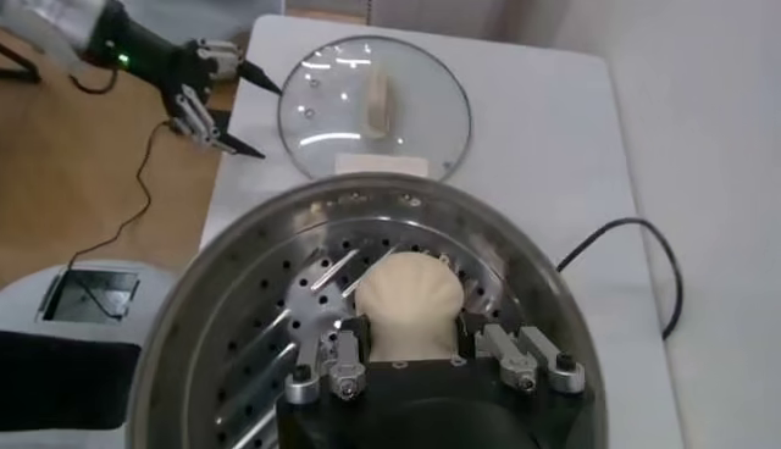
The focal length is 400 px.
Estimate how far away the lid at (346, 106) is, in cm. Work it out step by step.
True span ≈ 26.8 cm
Opposite edges: (278, 106), (469, 108)
Apparent span = √((469 - 278)² + (108 - 106)²) = 191 px
Distance from the camera = focal length · true span / apparent span = 400 · 26.8 / 191 = 56.1 cm
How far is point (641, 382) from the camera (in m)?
0.472
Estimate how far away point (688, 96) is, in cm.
48.9
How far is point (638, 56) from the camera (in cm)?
58.4
